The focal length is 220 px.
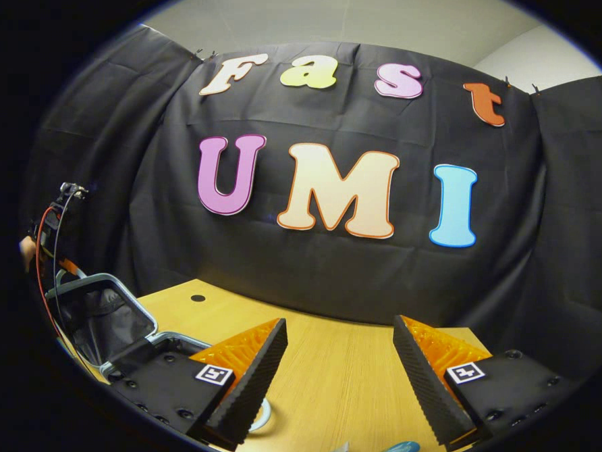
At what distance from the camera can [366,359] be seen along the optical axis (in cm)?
46.0

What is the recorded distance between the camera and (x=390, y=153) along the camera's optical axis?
63.2 centimetres

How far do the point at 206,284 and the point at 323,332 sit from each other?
533 millimetres

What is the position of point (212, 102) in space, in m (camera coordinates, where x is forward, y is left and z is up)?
(0.764, 0.431, 0.612)

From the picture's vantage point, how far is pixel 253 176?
2.295 ft

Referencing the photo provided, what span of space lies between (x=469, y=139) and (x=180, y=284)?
1.288 m

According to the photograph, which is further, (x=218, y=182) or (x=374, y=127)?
(x=218, y=182)

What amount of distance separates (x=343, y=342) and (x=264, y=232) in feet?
1.515

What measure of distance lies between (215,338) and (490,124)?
1.257m

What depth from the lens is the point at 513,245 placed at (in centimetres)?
50.6

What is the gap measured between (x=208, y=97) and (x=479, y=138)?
116.2 cm

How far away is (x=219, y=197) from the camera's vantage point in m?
0.735

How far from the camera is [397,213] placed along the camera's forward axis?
0.626 m

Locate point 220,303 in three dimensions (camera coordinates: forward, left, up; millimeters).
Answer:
(695, 299, -305)

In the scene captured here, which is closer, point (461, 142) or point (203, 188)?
point (461, 142)

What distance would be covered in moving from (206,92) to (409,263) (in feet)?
3.935

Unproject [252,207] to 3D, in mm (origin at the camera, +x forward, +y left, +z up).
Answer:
(716, 166, 71)

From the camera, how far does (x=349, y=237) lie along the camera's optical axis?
0.660m

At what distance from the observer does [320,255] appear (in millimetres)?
684

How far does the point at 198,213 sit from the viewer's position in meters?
0.767

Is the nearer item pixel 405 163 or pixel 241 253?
pixel 405 163
